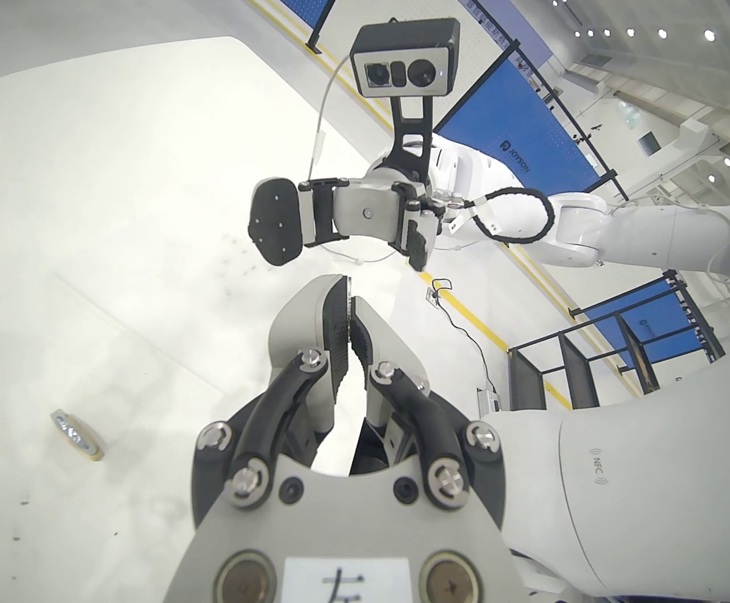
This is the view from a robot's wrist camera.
### Between the spot at pixel (434, 351) and the spot at pixel (341, 226), which is at greater depth?
the spot at pixel (434, 351)

### Is the spot at pixel (374, 401) out past 22 cm from the camera? Return a boolean.
false

### ok so the spot at pixel (466, 364) and the spot at pixel (179, 485), which one is further away from the camera in this shot
the spot at pixel (466, 364)

### Which has the lower depth value, the spot at pixel (407, 52) or the spot at pixel (567, 413)?
the spot at pixel (407, 52)

